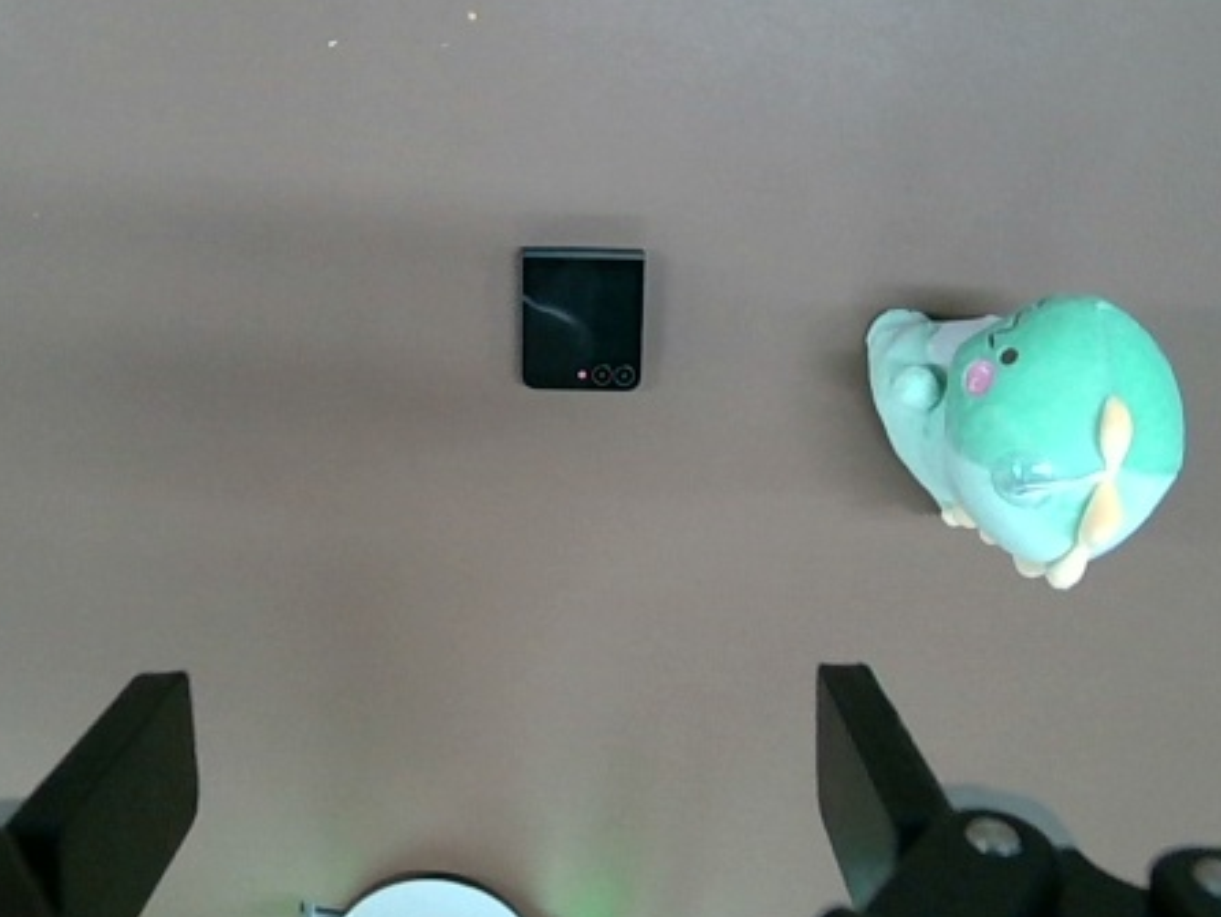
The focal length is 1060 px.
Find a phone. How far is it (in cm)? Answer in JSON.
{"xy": [581, 318], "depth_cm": 62.2}
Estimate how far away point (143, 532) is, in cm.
66.7
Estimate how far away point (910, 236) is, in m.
0.616
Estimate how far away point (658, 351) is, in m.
0.635
